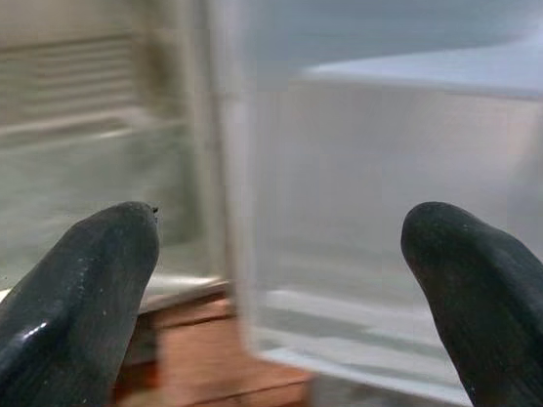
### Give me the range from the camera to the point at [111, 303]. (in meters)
0.073 m.

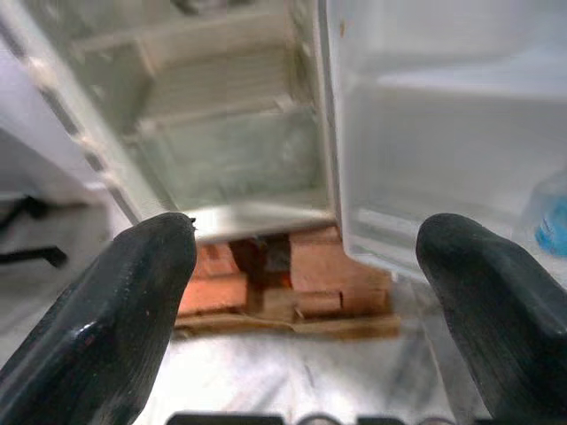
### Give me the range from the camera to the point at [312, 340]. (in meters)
0.864 m.

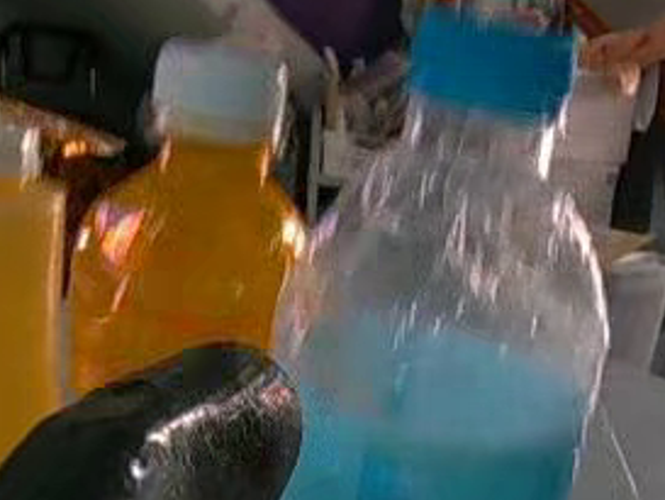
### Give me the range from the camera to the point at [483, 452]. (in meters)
0.162 m.

